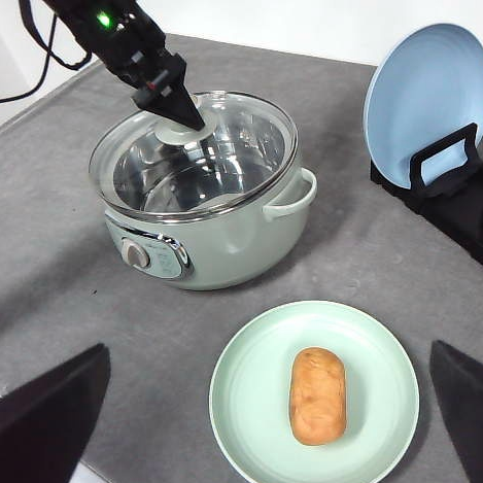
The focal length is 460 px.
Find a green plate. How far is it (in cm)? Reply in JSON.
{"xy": [248, 391], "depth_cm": 47.2}
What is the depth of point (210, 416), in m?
0.446
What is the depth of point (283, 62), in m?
0.928
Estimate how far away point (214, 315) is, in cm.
54.9
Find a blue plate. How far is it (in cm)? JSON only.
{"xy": [432, 87], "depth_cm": 59.6}
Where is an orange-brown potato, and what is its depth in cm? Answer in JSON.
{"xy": [317, 395], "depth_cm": 41.3}
